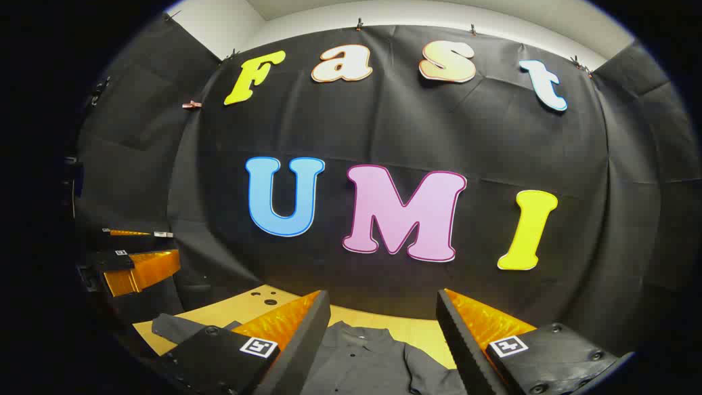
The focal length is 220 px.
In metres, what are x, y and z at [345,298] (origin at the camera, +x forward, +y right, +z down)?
(0.791, -0.033, 0.458)

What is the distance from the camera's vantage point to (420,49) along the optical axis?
617 mm

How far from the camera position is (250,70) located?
0.82 meters

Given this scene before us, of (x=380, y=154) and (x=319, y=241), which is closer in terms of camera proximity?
(x=380, y=154)

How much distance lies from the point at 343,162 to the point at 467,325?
663 millimetres

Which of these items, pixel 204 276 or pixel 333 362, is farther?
pixel 204 276

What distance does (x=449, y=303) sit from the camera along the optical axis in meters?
0.11

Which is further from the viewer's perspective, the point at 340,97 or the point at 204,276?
the point at 204,276

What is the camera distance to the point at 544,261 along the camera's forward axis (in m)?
0.51

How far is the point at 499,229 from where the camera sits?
563mm

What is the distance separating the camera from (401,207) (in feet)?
2.12

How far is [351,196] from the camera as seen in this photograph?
0.70 meters

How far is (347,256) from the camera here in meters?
0.73

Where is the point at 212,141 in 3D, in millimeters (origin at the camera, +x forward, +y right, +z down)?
(891, -695, -307)

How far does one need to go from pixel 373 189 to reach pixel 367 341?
55.8 cm

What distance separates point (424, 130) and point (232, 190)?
0.80 metres

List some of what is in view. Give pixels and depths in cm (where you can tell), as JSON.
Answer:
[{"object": "grey shirt", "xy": [365, 385]}, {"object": "yellow bench", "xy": [420, 335], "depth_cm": 59.0}]

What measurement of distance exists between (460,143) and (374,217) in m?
0.38
